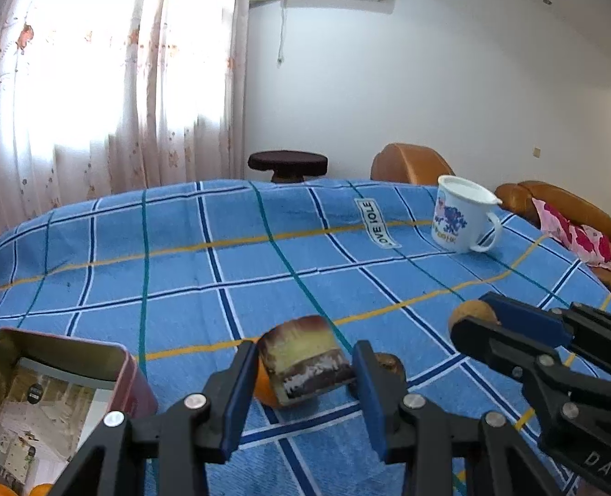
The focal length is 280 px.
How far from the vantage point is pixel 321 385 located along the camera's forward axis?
0.091 metres

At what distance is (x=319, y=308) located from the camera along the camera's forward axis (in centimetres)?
24.4

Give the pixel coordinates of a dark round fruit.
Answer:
(389, 364)

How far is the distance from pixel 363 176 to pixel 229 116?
1253 mm

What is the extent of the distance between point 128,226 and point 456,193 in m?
0.433

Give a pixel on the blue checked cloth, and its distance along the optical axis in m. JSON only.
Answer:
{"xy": [175, 285], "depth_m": 0.256}

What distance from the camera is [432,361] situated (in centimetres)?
19.1

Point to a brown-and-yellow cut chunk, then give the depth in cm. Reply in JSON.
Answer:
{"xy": [306, 360], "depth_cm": 9.6}

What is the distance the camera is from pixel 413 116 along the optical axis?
6.981 ft

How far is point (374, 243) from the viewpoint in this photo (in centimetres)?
37.6

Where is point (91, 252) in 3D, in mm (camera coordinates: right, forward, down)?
(-266, 275, -2)

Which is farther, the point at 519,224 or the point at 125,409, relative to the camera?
the point at 519,224

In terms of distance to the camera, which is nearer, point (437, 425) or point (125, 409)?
point (437, 425)

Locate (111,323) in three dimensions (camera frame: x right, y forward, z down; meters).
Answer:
(-0.173, 0.198, 0.062)

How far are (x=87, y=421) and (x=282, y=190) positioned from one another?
33.9cm

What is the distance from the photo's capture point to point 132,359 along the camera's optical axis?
0.127 meters

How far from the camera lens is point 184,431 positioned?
0.190 ft

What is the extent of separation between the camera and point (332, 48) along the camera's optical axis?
6.470 feet

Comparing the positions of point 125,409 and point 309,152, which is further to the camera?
point 309,152

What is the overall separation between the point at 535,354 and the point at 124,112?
145.8cm

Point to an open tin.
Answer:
(37, 390)
